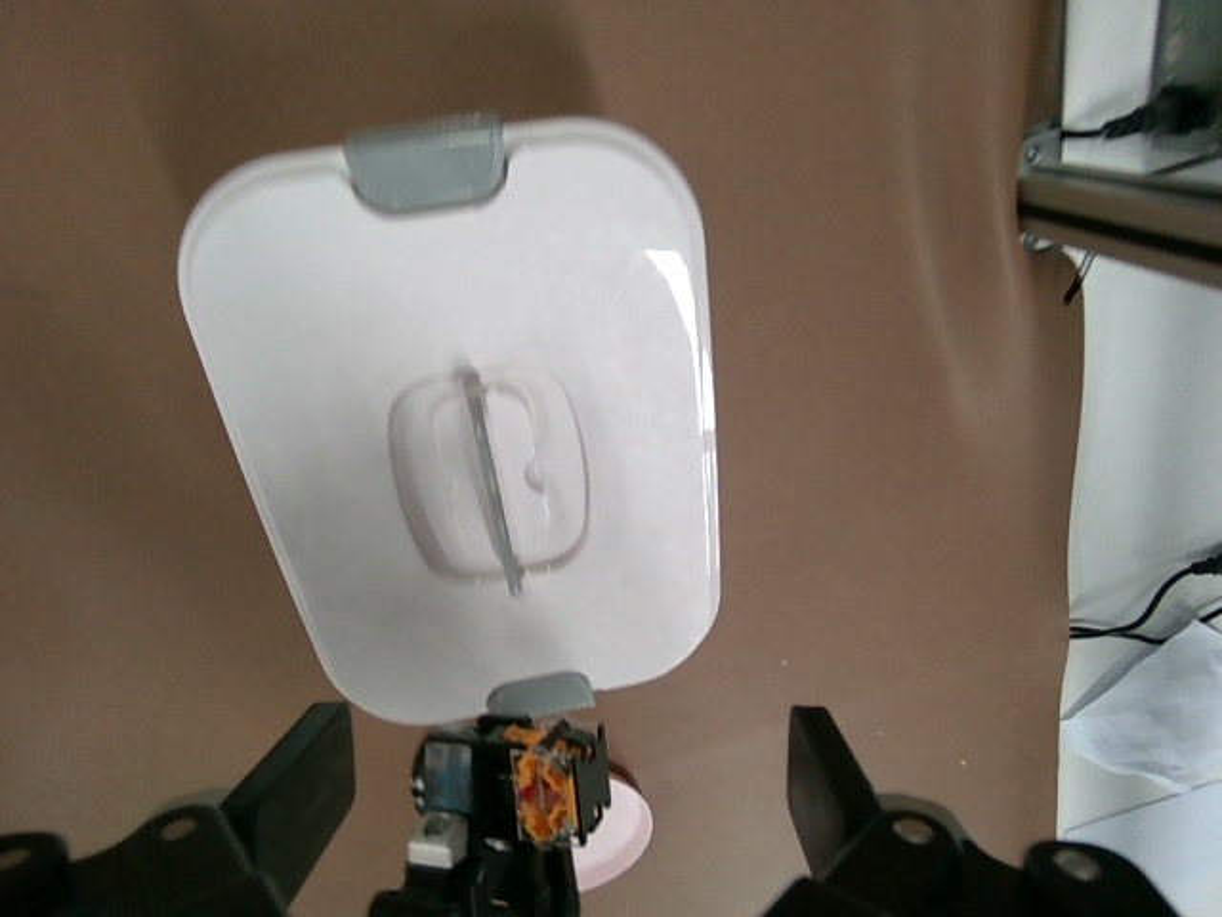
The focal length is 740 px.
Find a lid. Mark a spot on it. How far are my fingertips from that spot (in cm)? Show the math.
Where the fingertips would meet: pixel (570, 746), depth ≈ 16.4 cm
Lid: pixel (461, 371), depth ≈ 35.5 cm
Forward = object depth − fingertip depth = 35.5 − 16.4 = 19.1 cm
Right of the fingertips ≈ -6.5 cm
Down from the fingertips ≈ -10.8 cm
Straight-line distance = √(forward² + right² + down²) = √(19.1² + (-6.5)² + (-10.8)²) = 22.9 cm
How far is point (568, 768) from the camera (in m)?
0.35
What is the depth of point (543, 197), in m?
0.32
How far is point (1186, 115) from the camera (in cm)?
50.1
